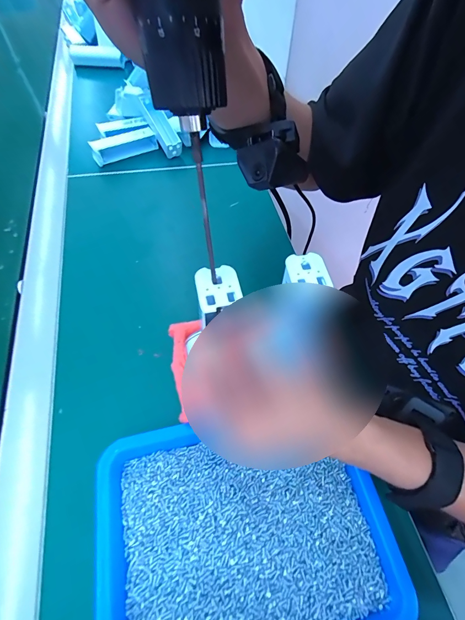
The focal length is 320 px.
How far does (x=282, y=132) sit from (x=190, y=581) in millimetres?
333

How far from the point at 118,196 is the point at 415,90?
0.403 metres

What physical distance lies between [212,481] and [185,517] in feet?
0.108

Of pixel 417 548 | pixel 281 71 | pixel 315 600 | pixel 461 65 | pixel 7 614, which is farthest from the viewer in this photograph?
pixel 7 614

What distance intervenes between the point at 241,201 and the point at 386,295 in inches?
10.16

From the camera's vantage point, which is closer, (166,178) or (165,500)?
(165,500)

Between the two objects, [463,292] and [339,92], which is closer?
[463,292]

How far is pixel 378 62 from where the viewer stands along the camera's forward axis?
23.1 cm

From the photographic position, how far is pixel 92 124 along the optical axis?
0.712 m

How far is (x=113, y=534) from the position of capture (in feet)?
0.834

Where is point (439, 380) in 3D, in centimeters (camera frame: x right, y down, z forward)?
(20.1, 6.7, 29.2)

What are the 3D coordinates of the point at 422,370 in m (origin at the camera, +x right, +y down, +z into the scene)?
(0.189, 0.059, 0.301)

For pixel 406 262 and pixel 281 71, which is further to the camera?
pixel 281 71

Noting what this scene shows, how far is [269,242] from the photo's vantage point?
496mm

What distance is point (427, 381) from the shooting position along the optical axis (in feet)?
0.986

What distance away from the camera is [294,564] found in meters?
0.244

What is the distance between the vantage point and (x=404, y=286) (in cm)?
27.5

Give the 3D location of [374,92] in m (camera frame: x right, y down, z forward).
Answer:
(0.110, -0.169, 0.234)

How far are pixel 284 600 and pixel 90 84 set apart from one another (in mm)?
937

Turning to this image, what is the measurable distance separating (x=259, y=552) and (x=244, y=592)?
0.087 ft

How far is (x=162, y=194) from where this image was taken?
1.615ft

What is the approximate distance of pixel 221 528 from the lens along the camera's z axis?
0.856 ft

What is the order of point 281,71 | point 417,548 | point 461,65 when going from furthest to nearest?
point 281,71, point 417,548, point 461,65
